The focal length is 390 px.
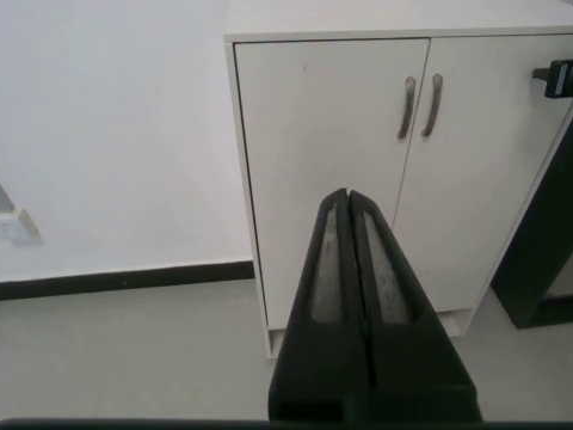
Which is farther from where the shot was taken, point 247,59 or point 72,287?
point 72,287

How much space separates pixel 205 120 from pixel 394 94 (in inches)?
19.19

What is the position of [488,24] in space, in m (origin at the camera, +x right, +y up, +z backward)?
(0.290, 0.273, -0.539)

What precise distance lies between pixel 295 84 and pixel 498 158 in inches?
15.94

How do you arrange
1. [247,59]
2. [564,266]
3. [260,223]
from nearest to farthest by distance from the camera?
[247,59] → [260,223] → [564,266]

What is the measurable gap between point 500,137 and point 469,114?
0.089 metres

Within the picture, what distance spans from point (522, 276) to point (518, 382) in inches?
11.52

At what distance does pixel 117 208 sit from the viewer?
1074 mm

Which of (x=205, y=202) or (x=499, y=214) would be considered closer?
(x=499, y=214)

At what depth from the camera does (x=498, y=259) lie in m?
0.882

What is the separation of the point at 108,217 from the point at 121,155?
8.26 inches

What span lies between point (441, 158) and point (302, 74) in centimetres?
29.6

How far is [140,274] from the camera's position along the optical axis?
122.2 cm

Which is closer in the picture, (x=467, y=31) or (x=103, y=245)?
(x=467, y=31)

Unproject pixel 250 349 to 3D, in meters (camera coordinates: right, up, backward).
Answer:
(-0.102, -0.381, -1.114)

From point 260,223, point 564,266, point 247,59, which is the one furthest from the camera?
point 564,266

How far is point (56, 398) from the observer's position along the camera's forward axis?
1.045 metres

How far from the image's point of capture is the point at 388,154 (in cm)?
65.7

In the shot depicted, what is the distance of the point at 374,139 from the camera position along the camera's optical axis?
0.634 m

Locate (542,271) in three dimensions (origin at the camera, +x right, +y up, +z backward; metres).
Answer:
(0.679, -0.150, -0.981)

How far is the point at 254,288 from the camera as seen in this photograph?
125.1cm

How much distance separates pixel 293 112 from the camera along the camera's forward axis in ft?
1.924

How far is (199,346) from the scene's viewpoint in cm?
112.5
